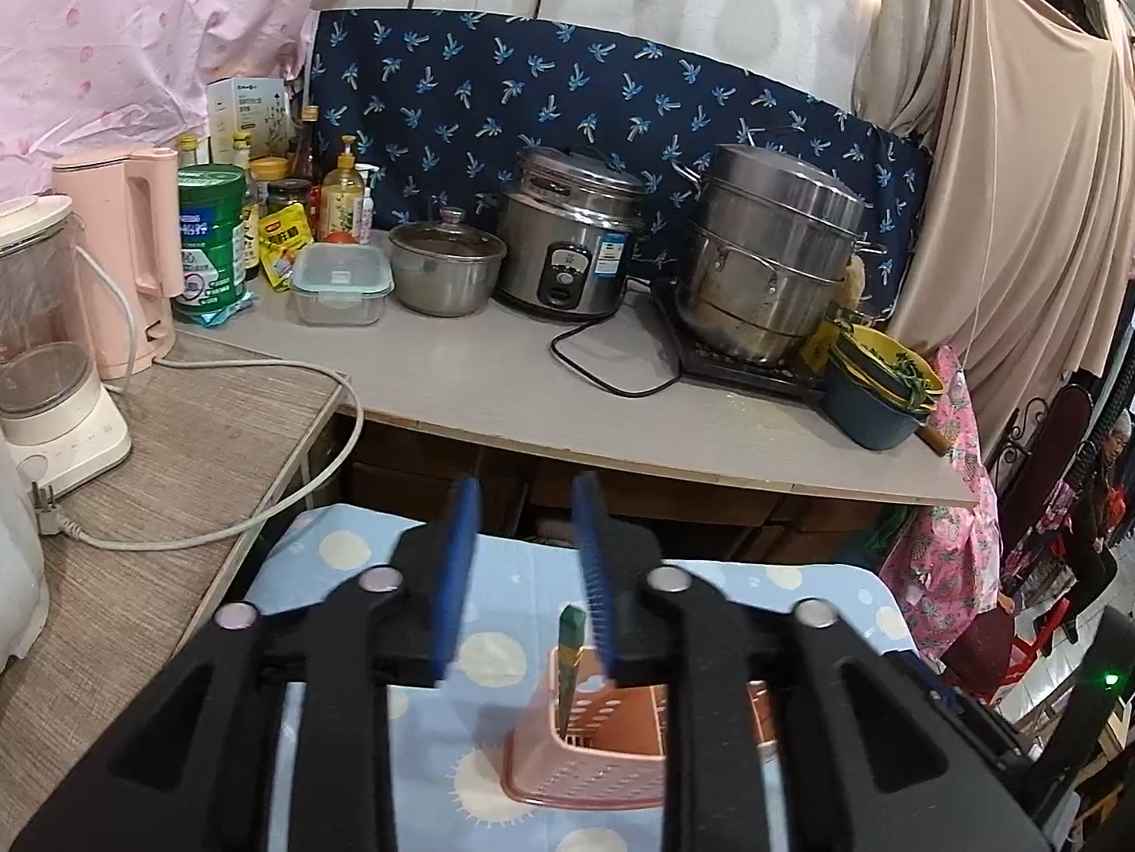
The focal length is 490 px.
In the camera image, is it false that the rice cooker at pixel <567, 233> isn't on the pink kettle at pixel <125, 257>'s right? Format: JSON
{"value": "yes"}

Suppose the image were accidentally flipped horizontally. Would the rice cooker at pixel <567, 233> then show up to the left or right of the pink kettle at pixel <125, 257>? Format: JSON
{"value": "left"}

